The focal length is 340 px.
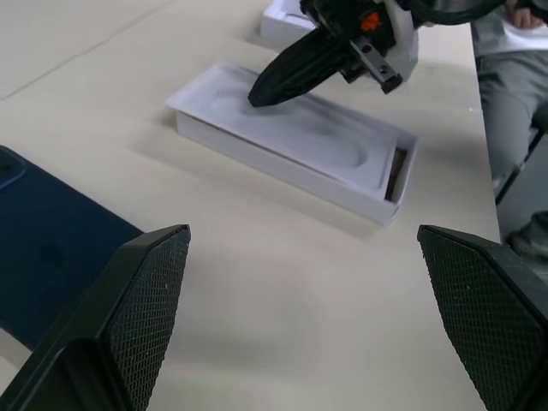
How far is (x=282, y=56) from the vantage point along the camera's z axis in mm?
249

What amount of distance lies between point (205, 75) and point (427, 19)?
0.556ft

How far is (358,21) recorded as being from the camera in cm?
21.6

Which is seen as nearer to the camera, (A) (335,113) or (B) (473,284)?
(B) (473,284)

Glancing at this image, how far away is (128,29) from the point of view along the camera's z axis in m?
0.335

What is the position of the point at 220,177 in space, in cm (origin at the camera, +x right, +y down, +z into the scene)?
(-3.7, -2.0, 23.0)

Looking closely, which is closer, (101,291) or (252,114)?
(101,291)

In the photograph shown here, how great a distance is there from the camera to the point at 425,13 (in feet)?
0.674

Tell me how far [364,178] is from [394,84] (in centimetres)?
7.1

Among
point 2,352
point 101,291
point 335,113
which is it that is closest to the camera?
point 101,291

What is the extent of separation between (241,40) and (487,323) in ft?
1.187

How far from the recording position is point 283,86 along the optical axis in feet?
0.825

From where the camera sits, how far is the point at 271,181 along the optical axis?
0.236 meters

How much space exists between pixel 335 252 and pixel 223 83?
0.168 metres

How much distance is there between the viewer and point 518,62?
943mm

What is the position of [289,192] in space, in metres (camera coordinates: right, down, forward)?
(0.010, -0.010, 0.233)

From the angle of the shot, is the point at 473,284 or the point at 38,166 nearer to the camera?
the point at 473,284

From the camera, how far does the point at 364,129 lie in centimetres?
27.0

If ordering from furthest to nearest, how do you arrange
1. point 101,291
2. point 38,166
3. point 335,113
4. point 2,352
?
point 335,113, point 38,166, point 2,352, point 101,291

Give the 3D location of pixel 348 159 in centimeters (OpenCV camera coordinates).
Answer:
(5.3, -3.4, 24.3)

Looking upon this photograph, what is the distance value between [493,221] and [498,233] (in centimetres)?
1.1

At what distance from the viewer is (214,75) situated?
283 mm

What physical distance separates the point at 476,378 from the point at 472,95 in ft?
1.243
